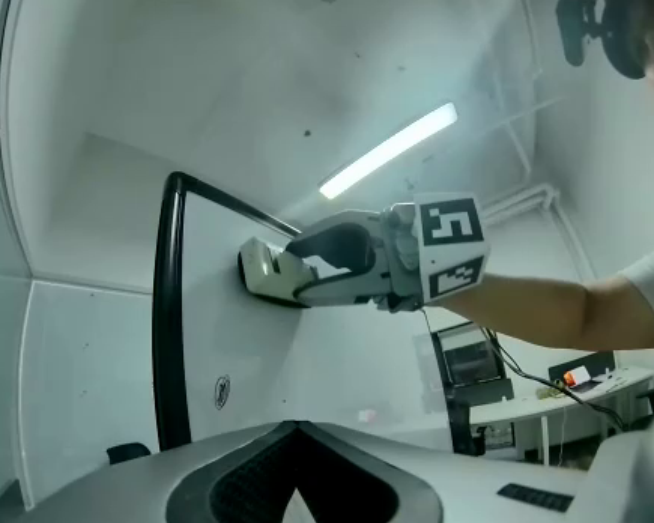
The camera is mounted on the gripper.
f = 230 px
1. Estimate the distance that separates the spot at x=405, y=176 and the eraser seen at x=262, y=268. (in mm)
2210 mm
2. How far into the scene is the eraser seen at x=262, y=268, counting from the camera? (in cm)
19.5 cm
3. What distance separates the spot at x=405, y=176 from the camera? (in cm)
210.0 cm
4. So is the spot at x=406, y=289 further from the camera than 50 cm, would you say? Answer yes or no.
no
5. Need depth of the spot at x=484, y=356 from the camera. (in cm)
254.8 cm
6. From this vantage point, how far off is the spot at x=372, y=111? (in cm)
218.2 cm
